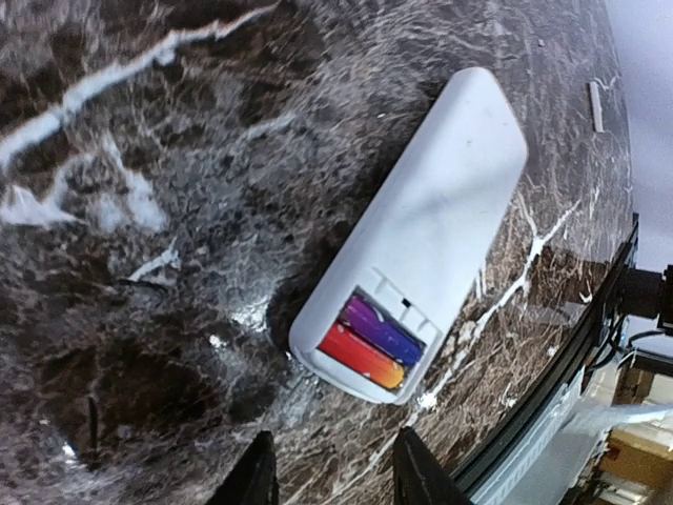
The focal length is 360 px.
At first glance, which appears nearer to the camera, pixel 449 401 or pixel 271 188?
pixel 271 188

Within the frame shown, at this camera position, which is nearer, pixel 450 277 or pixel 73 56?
pixel 73 56

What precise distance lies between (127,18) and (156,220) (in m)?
0.055

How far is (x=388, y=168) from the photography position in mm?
122

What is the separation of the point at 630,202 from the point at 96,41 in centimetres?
61.6

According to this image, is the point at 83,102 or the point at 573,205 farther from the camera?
the point at 573,205

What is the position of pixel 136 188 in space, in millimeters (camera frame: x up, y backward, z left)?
(16, -79, 47)

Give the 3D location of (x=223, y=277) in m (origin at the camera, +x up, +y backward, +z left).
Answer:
(-0.006, -0.095, 0.028)

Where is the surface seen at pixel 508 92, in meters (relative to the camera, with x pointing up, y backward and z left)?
(0.087, -0.165, -0.098)

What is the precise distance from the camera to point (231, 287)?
0.317 ft

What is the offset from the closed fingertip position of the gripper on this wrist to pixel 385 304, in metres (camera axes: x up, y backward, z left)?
(0.038, -0.016, -0.015)

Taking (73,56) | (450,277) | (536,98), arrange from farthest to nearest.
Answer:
(536,98)
(450,277)
(73,56)

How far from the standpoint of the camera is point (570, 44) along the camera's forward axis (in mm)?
226

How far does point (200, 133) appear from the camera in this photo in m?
0.086

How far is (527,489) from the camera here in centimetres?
29.6

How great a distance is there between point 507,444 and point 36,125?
0.320 meters

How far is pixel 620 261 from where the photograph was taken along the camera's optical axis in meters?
0.371

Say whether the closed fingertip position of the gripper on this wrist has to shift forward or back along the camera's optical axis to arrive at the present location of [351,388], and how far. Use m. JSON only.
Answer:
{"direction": "forward", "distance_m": 0.017}

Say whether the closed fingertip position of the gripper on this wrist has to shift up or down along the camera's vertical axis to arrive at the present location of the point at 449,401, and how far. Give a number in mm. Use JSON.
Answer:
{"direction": "down", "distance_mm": 21}

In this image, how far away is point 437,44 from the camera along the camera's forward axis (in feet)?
0.429

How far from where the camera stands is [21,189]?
0.205 feet

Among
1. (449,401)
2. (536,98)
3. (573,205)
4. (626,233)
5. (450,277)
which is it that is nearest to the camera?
(450,277)

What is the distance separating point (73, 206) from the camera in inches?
2.78

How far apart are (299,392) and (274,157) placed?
0.247 feet

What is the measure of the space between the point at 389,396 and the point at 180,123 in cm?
10.8

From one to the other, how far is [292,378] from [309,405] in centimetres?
1.4

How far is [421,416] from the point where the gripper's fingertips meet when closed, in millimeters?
78
